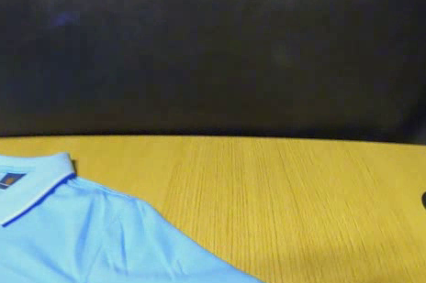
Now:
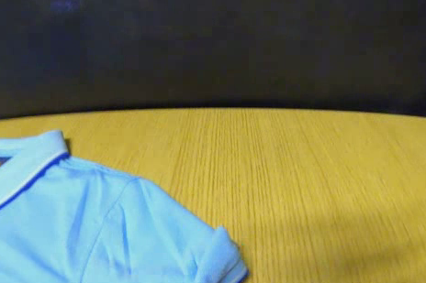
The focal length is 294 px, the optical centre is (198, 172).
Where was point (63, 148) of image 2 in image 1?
[71, 169]
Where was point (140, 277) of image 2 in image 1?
[135, 280]
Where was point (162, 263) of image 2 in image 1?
[154, 269]
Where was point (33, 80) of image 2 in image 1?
[42, 102]
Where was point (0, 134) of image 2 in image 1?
[10, 151]
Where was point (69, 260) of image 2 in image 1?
[76, 265]
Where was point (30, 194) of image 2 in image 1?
[42, 209]
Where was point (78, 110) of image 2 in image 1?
[81, 132]
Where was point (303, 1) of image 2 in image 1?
[288, 39]
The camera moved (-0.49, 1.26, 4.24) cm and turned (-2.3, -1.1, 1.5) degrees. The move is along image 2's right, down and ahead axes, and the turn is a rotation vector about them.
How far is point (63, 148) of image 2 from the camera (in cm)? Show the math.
In image 1: (71, 169)
Lens distortion: too large to triangulate
Depth by eye ≈ 28.3 cm
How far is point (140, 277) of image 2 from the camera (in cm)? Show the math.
In image 1: (135, 280)
Lens distortion: too large to triangulate
Depth by eye ≈ 16.9 cm
